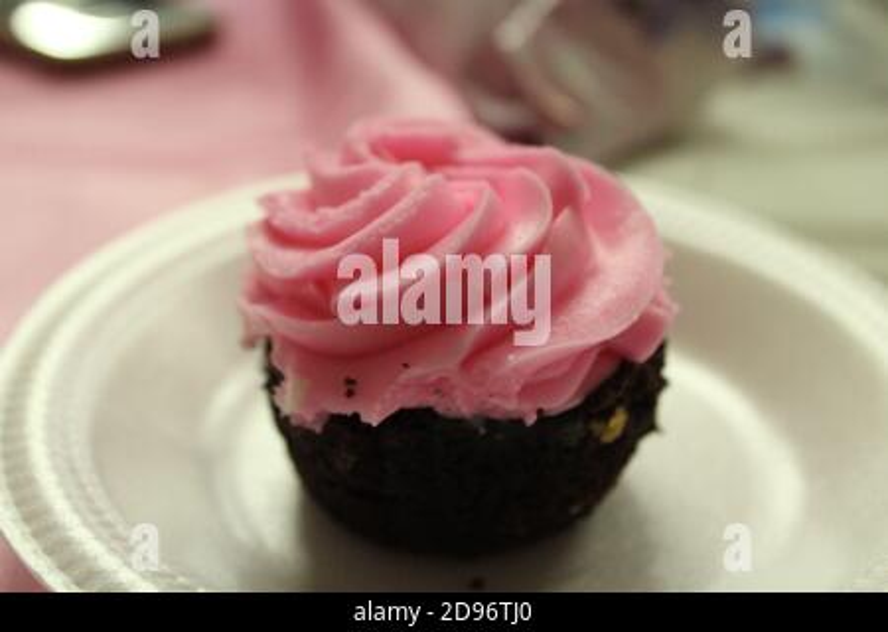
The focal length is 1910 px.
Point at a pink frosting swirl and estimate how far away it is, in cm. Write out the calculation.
Position in the image: (437, 224)
Edges: (247, 283), (662, 271)
Apparent size = √((662 - 247)² + (283 - 271)²) = 415 px
Actual size ≈ 6.9 cm
Depth = focal length · actual size / apparent size = 1910 · 6.9 / 415 = 31.8 cm
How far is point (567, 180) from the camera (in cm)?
32.6
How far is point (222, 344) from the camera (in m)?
0.384
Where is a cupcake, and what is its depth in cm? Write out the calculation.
Position in the image: (458, 334)
Edges: (344, 137), (565, 524)
Apparent size = √((565 - 344)² + (524 - 137)²) = 446 px
Actual size ≈ 7.4 cm
Depth = focal length · actual size / apparent size = 1910 · 7.4 / 446 = 31.7 cm
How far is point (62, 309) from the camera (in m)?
0.362
